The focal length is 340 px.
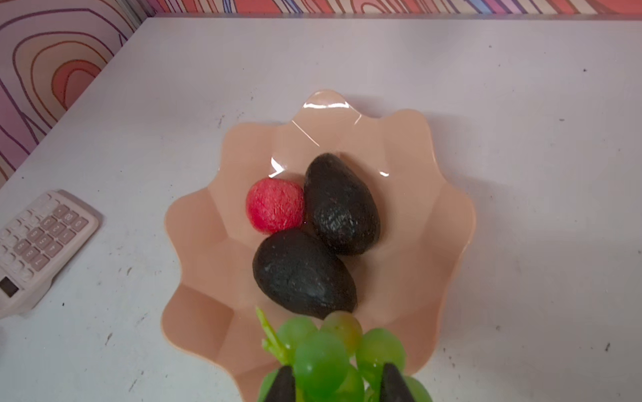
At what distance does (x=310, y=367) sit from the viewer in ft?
0.313

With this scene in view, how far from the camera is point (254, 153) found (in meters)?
0.347

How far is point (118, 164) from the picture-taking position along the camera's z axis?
47.1cm

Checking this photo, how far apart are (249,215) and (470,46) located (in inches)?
12.90

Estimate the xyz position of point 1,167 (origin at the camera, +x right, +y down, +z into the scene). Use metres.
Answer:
(-0.516, -0.051, 0.565)

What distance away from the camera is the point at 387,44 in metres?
0.443

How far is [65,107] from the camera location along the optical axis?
2.055 ft

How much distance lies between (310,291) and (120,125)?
42.6cm

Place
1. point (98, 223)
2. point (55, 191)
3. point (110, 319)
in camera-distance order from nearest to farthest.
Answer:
point (110, 319) → point (98, 223) → point (55, 191)

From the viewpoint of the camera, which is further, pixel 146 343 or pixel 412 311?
pixel 146 343

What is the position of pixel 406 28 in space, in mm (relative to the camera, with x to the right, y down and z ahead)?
(117, -222, 450)

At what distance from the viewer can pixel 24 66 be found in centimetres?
56.3

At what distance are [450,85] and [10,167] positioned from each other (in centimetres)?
69.4

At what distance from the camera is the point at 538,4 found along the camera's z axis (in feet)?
1.362

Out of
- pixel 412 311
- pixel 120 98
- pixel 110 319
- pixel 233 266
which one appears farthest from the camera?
pixel 120 98

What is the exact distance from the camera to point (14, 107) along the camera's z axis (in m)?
0.565

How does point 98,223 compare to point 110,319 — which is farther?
point 98,223

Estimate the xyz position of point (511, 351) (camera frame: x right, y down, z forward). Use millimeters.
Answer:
(140, 103, 244)

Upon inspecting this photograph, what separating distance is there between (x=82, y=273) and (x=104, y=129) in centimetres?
22.6

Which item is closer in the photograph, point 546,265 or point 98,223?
point 546,265

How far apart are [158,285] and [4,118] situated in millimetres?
441

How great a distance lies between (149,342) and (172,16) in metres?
0.561

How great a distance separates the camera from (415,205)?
28.8 centimetres
